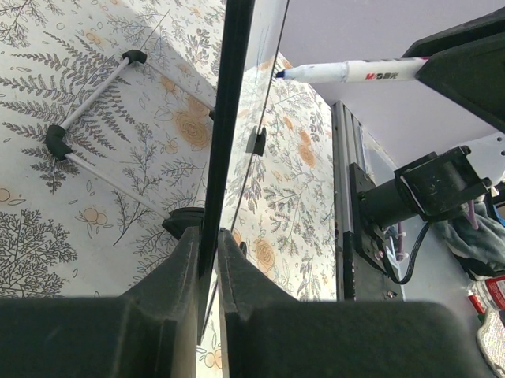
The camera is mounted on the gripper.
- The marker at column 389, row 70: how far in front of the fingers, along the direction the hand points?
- 2.4 inches
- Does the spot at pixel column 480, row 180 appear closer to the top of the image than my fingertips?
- yes
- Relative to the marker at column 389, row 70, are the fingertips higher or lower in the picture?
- lower
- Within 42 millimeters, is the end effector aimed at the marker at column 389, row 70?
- no
